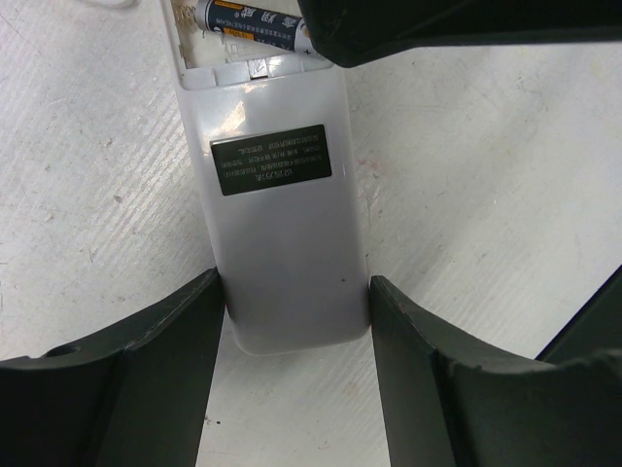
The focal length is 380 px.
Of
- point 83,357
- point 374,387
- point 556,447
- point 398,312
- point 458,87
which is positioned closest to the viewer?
point 556,447

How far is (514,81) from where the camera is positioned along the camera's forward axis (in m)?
0.148

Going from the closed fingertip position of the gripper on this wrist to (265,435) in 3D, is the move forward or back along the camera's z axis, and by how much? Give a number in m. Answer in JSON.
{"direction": "forward", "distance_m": 0.027}

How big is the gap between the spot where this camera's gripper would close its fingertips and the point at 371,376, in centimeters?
6.3

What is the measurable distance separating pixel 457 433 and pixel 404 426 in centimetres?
3.2

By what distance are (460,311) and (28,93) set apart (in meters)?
0.187

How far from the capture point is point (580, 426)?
0.037m

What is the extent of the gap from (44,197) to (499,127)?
0.175 m

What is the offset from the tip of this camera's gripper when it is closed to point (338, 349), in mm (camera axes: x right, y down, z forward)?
(18, 32, 20)

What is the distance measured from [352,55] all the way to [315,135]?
0.111 ft

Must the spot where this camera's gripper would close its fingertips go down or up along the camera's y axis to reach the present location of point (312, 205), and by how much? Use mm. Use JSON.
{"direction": "up", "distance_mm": 28}

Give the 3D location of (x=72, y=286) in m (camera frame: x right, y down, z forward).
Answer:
(-0.091, 0.019, 0.146)

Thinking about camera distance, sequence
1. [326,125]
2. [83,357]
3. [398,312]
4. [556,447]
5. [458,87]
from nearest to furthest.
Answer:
[556,447] < [83,357] < [398,312] < [326,125] < [458,87]

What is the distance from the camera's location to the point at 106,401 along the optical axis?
0.063m

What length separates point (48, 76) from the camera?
0.126m

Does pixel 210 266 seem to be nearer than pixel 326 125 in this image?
No

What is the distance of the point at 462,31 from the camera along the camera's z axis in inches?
2.77

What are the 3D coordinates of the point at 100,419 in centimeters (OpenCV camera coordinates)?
(-3.4, 3.0, 6.2)

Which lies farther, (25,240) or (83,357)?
(25,240)

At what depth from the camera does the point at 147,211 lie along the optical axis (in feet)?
0.467

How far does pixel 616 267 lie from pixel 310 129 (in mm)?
161

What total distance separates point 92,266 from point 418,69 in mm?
144

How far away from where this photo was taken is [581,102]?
0.153m

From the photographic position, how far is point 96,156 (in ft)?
0.443

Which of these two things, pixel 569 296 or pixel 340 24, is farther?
pixel 569 296

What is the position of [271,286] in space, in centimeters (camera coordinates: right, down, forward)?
(-1.3, 1.7, 13.6)

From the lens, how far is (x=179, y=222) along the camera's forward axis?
14.5cm
